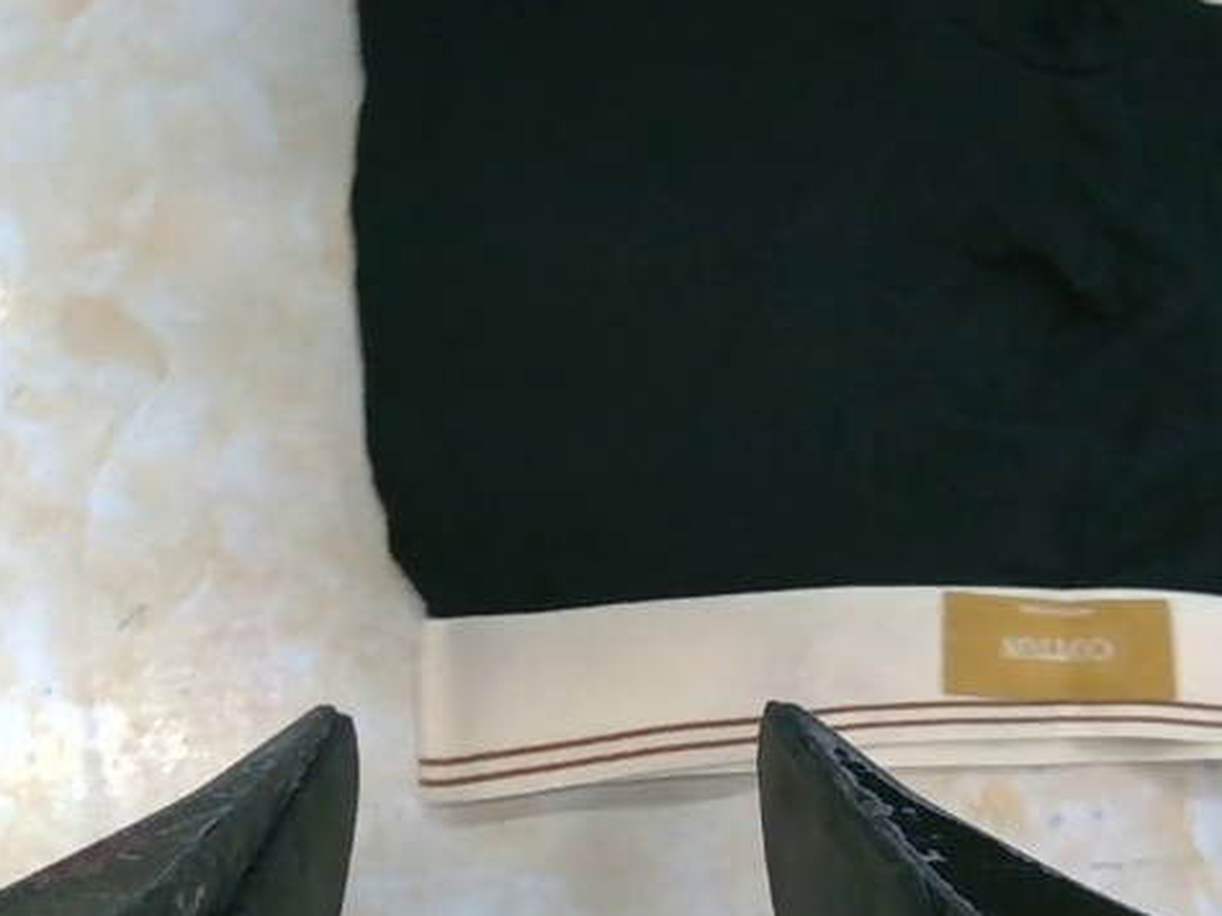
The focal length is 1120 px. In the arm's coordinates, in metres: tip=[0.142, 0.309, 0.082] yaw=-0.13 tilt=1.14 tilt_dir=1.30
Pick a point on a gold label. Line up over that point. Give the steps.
Gold label: pixel (1030, 649)
Spot straight below the gripper: (452, 775)
Error right in the picture ~ 0.130 m
Error up in the picture ~ 0.031 m
Picture right, in the arm's axes = (cos(yaw), sin(yaw)) = (cos(-0.13), sin(-0.13)) = (0.992, -0.130)
Picture up, in the arm's axes = (-sin(yaw), cos(yaw)) = (0.130, 0.992)
Move = error right * picture right + error up * picture up = 0.130 * (0.992, -0.130) + 0.031 * (0.130, 0.992) = (0.133, 0.014) m
Goal = tip + move = (0.142, 0.309) + (0.133, 0.014) = (0.275, 0.323) m
Distance to move = sqrt(0.133**2 + 0.014**2) = 0.134 m
Lined up before the move (within 0.02 m)? 0.134 >= 0.02, so no
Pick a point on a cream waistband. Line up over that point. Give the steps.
Cream waistband: pixel (960, 677)
Spot straight below the gripper: (452, 775)
Error right in the picture ~ 0.114 m
Error up in the picture ~ 0.024 m
Picture right, in the arm's axes = (cos(yaw), sin(yaw)) = (cos(-0.13), sin(-0.13)) = (0.992, -0.130)
Picture up, in the arm's axes = (-sin(yaw), cos(yaw)) = (0.130, 0.992)
Move = error right * picture right + error up * picture up = 0.114 * (0.992, -0.130) + 0.024 * (0.130, 0.992) = (0.116, 0.009) m
Goal = tip + move = (0.142, 0.309) + (0.116, 0.009) = (0.258, 0.318) m
Distance to move = sqrt(0.116**2 + 0.009**2) = 0.116 m
Lined up before the move (within 0.02 m)? 0.116 >= 0.02, so no
